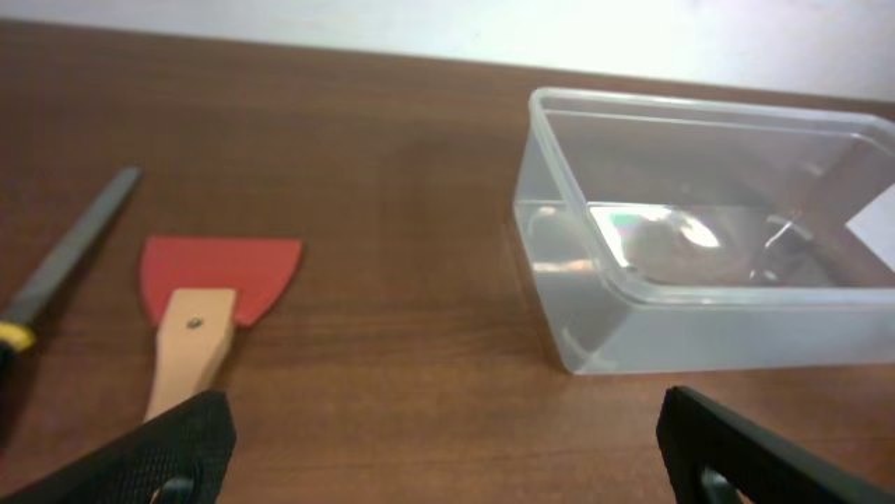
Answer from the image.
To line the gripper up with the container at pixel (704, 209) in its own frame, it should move 23.3 centimeters right and 7.3 centimeters down.
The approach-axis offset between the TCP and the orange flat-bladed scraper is 17.3 centimeters.
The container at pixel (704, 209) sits 40.1 centimeters from the gripper's fingertips.
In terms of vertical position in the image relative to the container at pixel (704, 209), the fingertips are further down.
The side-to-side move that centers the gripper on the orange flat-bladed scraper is 14.5 centimeters left.
